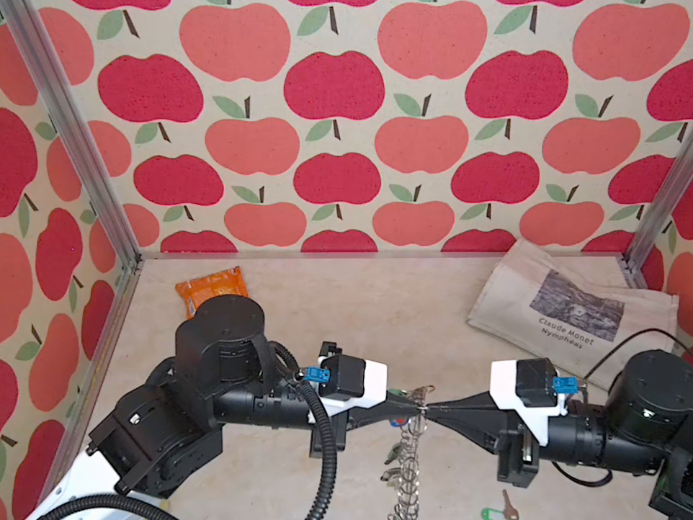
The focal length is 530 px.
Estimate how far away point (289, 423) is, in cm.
48.4
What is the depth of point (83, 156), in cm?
105.3
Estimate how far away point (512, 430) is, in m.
0.46
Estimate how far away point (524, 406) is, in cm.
42.1
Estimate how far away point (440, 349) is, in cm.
108.1
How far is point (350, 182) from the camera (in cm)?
114.0
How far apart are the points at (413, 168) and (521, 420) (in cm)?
79.2
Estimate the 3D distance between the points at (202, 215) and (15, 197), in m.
0.40
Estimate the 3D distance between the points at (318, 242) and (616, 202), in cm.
67.8
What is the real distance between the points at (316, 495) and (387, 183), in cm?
89.4
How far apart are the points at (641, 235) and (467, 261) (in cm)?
39.5
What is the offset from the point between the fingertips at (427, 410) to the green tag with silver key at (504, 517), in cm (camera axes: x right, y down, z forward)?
17.1, 24.0, 33.6
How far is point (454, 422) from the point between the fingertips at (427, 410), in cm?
2.9
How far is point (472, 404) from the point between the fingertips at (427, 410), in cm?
4.7
